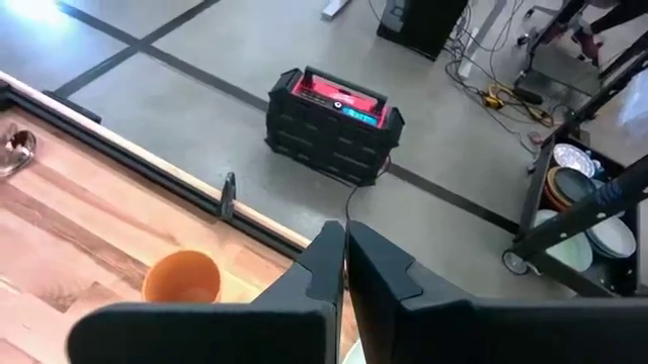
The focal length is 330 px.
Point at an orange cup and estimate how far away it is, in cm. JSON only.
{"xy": [183, 277], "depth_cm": 38.3}
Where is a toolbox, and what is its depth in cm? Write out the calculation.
Position in the image: (334, 124)
Endpoints: (270, 101), (391, 148)
Size in pixels = sqrt((391 - 270)^2 + (148 - 101)^2) = 130 px
True size: about 51.4 cm
Depth = focal length * true size / size in pixels = 330 * 51.4 / 130 = 130.5 cm
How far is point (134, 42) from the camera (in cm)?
183.0
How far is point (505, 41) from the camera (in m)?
2.599
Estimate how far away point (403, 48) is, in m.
2.289
